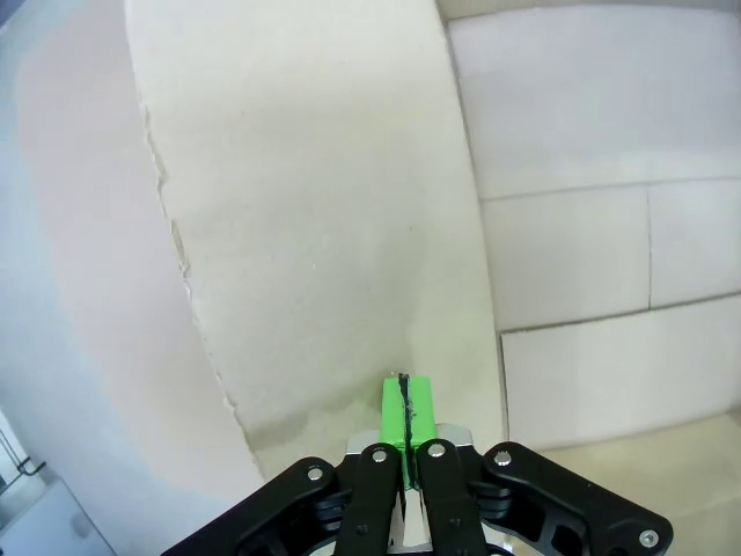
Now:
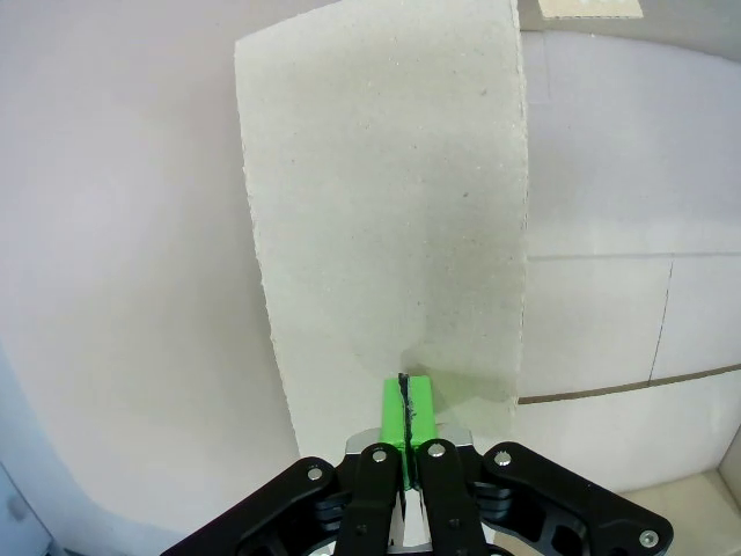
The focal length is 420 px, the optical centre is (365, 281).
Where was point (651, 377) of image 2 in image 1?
[650, 302]
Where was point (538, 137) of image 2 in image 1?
[506, 97]
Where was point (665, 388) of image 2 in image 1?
[666, 314]
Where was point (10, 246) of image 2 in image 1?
[86, 239]
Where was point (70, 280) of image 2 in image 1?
[140, 261]
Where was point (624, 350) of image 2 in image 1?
[617, 276]
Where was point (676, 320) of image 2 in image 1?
[663, 245]
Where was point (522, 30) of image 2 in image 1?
[480, 15]
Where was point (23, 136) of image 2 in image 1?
[95, 145]
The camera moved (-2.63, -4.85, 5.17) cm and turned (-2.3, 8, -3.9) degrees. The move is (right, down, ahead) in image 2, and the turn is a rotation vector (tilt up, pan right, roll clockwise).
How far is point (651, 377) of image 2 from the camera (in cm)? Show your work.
Same point in image 1: (650, 302)
Lens distortion: too large to triangulate
Depth ≈ 24.1 cm
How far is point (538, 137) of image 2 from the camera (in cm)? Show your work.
Same point in image 1: (506, 97)
Lens distortion: too large to triangulate
Depth ≈ 19.9 cm
